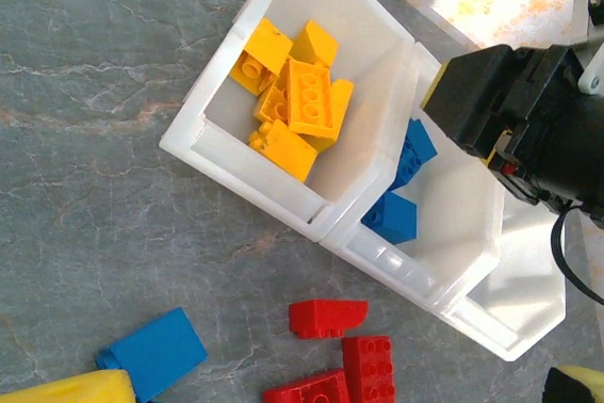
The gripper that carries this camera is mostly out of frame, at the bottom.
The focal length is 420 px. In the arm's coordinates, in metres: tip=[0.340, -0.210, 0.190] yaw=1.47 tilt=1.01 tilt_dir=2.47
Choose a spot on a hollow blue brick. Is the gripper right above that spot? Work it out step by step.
Hollow blue brick: at (391, 218)
Where the gripper would land: (141, 385)
Offset right in the picture ≈ 0.170 m
Offset up in the picture ≈ 0.125 m
Picture right, in the arm's axes = (cos(yaw), sin(yaw)) = (cos(1.47), sin(1.47)) = (0.101, 0.995)
Picture up, in the arm's axes = (-sin(yaw), cos(yaw)) = (-0.995, 0.101)
Move = offset right · picture right + offset up · picture up = 0.170 · (0.101, 0.995) + 0.125 · (-0.995, 0.101) = (-0.107, 0.182) m
New position = tip + move = (0.340, -0.210) + (-0.107, 0.182) = (0.233, -0.028) m
Distance to move = √((-0.107)² + 0.182²) = 0.211 m
Lined up (within 0.02 m)? 0.211 ≥ 0.02, so no
